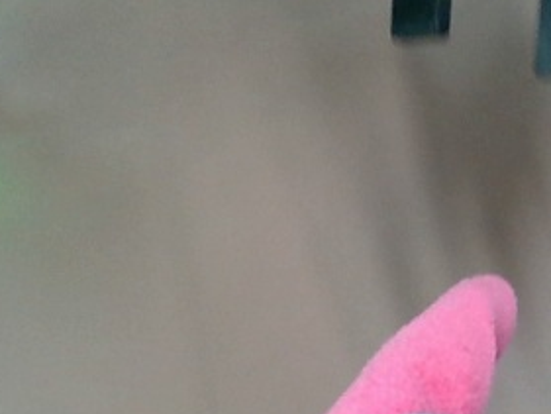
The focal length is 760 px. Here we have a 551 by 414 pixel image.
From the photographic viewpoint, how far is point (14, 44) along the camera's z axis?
807 millimetres

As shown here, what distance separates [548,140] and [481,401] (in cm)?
42.6

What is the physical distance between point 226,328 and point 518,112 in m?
0.287

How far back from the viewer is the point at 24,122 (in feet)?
2.522

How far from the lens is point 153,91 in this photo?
0.722m

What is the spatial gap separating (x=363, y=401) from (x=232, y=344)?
1.465 ft

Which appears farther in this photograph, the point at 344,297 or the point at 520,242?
the point at 344,297

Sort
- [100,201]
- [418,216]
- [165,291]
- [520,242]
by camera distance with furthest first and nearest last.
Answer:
[100,201], [165,291], [418,216], [520,242]

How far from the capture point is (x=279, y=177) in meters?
0.642

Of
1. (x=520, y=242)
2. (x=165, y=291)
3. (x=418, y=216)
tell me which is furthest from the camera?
(x=165, y=291)

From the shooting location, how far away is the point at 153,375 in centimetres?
62.5

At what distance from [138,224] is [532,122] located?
1.119ft

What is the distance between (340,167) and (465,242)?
123 mm

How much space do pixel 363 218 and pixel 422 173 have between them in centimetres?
5.8

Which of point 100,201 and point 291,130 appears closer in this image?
point 291,130

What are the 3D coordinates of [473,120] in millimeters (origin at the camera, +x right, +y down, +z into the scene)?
(156, -68, 592)

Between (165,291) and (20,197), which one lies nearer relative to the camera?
(165,291)

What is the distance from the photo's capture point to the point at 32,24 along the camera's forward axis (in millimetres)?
807

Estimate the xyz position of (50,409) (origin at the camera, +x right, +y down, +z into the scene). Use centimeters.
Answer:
(-18.5, 16.9, 65.3)

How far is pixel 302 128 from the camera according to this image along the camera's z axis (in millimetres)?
650

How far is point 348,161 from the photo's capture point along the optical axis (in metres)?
0.623

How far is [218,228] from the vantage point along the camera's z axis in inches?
25.53

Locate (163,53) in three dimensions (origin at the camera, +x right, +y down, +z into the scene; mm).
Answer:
(-98, -137, 732)
